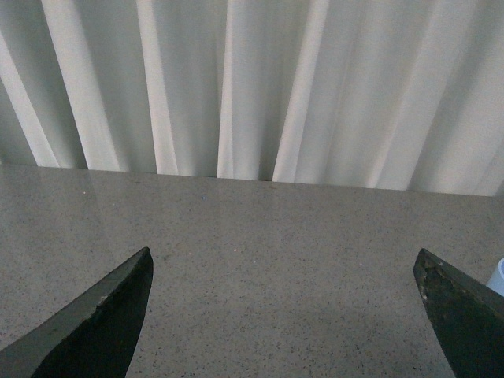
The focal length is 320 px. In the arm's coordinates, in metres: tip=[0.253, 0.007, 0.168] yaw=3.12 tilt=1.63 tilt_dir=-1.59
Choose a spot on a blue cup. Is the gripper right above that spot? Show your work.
Blue cup: pixel (498, 277)
Going straight down, the gripper lands: below the image
Offset right in the image ≈ 0.261 m
Offset up in the image ≈ 0.176 m
Image right, in the arm's axes = (cos(yaw), sin(yaw)) = (cos(3.12), sin(3.12)) = (-1.000, 0.022)
Image up, in the arm's axes = (-sin(yaw), cos(yaw)) = (-0.022, -1.000)
Move = offset right · image right + offset up · image up = 0.261 · (-1.000, 0.022) + 0.176 · (-0.022, -1.000) = (-0.265, -0.170) m
Target = tip + move = (0.253, 0.007) + (-0.265, -0.170) = (-0.012, -0.163) m
Length of the move = √((-0.265)² + (-0.170)²) = 0.315 m
Lined up (within 0.02 m)? 0.315 ≥ 0.02, so no
